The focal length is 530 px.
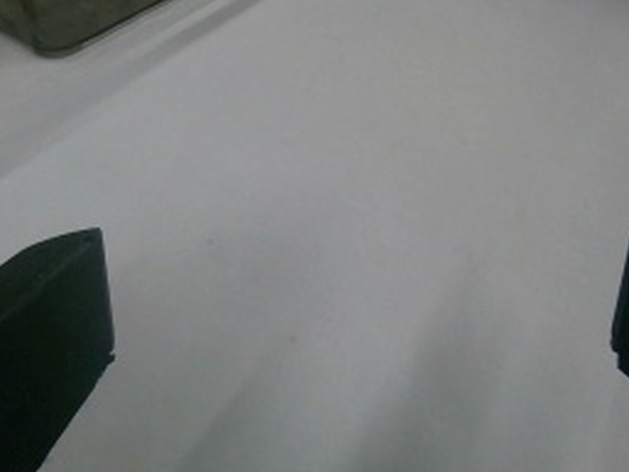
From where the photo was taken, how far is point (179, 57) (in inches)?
8.48

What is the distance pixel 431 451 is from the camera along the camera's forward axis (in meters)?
0.133

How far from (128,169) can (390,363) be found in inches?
4.09

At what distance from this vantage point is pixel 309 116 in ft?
0.666

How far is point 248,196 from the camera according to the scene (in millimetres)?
175

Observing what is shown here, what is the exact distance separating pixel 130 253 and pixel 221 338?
39 millimetres

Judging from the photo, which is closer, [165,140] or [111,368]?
[111,368]

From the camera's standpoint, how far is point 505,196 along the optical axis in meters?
0.191

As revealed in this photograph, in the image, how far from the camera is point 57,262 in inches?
2.75

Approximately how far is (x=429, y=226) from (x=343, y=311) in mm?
46

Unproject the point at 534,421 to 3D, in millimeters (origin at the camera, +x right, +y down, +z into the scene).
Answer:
(58, 49, 141)

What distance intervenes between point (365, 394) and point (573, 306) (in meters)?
0.074

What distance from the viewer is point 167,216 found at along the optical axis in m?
0.166

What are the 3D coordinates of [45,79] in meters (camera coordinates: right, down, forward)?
(-0.102, -0.059, 0.197)

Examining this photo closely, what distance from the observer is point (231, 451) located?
0.127 meters

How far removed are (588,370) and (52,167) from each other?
176 millimetres

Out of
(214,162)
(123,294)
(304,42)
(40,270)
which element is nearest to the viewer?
(40,270)

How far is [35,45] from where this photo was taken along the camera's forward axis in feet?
0.657

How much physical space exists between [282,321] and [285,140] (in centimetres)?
7.3

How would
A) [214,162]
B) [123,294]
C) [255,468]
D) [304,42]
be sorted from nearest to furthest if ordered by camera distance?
[255,468] → [123,294] → [214,162] → [304,42]

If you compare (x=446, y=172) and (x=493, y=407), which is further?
(x=446, y=172)

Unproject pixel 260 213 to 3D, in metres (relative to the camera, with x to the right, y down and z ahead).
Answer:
(-0.017, -0.007, 0.171)

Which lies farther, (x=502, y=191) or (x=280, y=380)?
(x=502, y=191)
